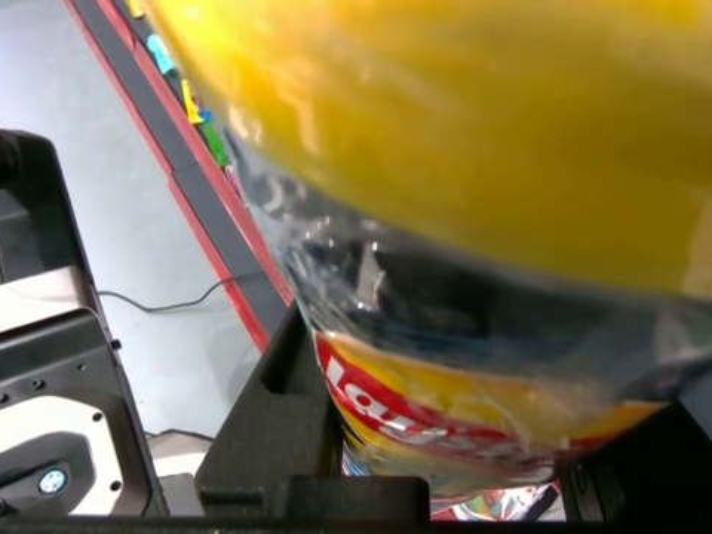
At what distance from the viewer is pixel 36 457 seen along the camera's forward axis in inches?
15.00

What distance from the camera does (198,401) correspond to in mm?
1179

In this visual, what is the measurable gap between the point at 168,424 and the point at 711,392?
1.143 metres

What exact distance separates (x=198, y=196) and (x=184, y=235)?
0.117 m

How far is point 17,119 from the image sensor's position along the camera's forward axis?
66.50 inches

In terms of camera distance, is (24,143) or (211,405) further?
(211,405)

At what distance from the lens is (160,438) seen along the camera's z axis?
111.6 cm

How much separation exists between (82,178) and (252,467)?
1707 mm

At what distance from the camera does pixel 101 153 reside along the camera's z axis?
159.5 centimetres

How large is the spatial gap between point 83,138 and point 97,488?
1.530 meters

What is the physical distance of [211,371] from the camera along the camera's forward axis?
121.0 cm

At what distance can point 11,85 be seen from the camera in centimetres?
176.3

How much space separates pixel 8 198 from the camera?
493mm

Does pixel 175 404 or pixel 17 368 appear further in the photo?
pixel 175 404

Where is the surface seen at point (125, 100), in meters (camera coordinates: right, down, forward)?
(-0.758, -0.553, 1.692)

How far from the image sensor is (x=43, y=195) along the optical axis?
0.509 m

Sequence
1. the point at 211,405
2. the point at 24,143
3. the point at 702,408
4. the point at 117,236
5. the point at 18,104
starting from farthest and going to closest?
1. the point at 18,104
2. the point at 117,236
3. the point at 211,405
4. the point at 24,143
5. the point at 702,408

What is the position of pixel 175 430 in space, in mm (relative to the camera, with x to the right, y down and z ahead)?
(-407, 374, 1152)

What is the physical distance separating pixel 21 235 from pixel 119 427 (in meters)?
0.210

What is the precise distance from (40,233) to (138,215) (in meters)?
1.041

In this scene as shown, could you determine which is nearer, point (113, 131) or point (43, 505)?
point (43, 505)

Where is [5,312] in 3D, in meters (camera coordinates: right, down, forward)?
(-0.289, 0.038, 0.432)

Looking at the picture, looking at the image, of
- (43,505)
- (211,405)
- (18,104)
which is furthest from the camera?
(18,104)
